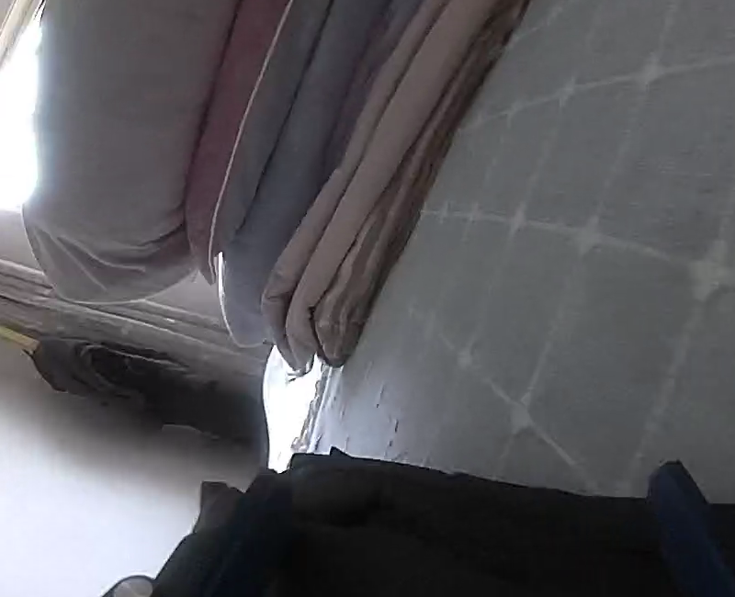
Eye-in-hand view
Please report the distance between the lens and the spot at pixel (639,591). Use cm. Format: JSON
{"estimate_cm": 9.2}
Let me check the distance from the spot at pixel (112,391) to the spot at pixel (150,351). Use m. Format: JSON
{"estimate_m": 0.223}
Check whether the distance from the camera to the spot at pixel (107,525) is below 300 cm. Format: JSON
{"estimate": true}
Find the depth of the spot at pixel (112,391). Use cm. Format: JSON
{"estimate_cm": 206.4}
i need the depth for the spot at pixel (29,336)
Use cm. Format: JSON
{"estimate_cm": 213.9}
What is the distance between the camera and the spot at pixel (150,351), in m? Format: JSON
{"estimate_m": 2.134}
